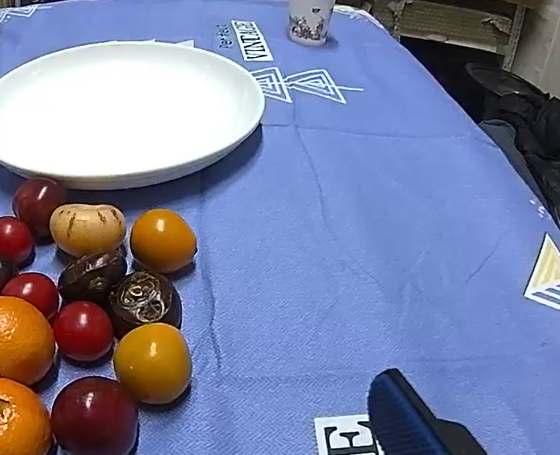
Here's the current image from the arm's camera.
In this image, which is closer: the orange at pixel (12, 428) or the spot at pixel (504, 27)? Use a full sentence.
Of the spot at pixel (504, 27) and the orange at pixel (12, 428), the one nearer the lens is the orange at pixel (12, 428).
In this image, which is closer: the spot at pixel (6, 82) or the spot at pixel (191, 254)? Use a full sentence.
Of the spot at pixel (191, 254) and the spot at pixel (6, 82), the one nearer the lens is the spot at pixel (191, 254).
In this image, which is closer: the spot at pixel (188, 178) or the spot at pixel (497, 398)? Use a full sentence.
Of the spot at pixel (497, 398) and the spot at pixel (188, 178), the one nearer the lens is the spot at pixel (497, 398).
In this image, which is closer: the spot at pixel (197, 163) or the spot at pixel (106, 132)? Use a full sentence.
Of the spot at pixel (106, 132) and the spot at pixel (197, 163), the one nearer the lens is the spot at pixel (197, 163).
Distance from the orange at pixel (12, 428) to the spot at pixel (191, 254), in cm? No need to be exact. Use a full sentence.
The vector from the spot at pixel (191, 254) to the orange at pixel (12, 428) has a length of 14 cm.
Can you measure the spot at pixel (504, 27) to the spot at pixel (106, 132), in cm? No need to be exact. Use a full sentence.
The distance from the spot at pixel (504, 27) to the spot at pixel (106, 132) is 166 cm.
